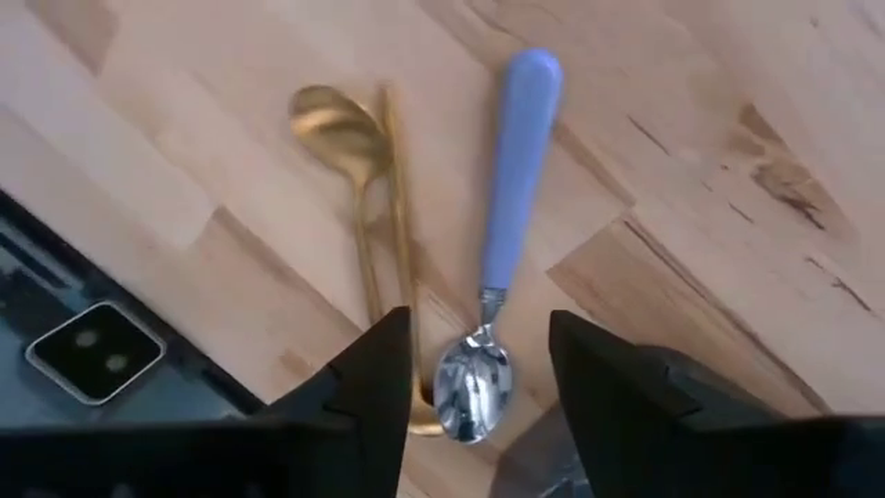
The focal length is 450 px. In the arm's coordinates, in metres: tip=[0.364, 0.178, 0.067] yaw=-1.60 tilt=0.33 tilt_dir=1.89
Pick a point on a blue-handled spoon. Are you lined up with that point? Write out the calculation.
Blue-handled spoon: at (515, 166)
Going straight down, the gripper lands at: (538, 214)
Gap right in the image: about -0.010 m
Gap up in the image: about 0.019 m
Image right, in the arm's axes = (cos(yaw), sin(yaw)) = (cos(-1.60), sin(-1.60)) = (-0.029, -1.000)
Image up, in the arm's axes = (-sin(yaw), cos(yaw)) = (1.000, -0.029)
Move = gap right * image right + gap up * image up = -0.010 * (-0.029, -1.000) + 0.019 * (1.000, -0.029) = (0.019, 0.009) m
Target = tip + move = (0.364, 0.178) + (0.019, 0.009) = (0.383, 0.187) m
Length of the move = sqrt(0.019^2 + 0.009^2) = 0.021 m
Lined up (within 0.02 m)? 0.021 >= 0.02, so no
